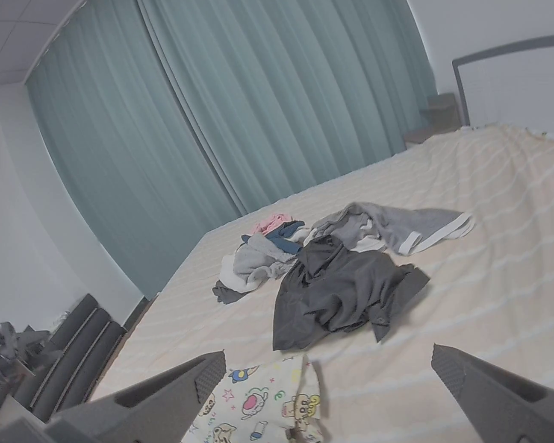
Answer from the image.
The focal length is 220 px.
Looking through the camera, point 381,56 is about 123 centimetres away.
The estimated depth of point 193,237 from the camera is 200 centimetres.
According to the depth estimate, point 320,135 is 150 centimetres from the camera.
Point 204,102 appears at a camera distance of 149 centimetres.
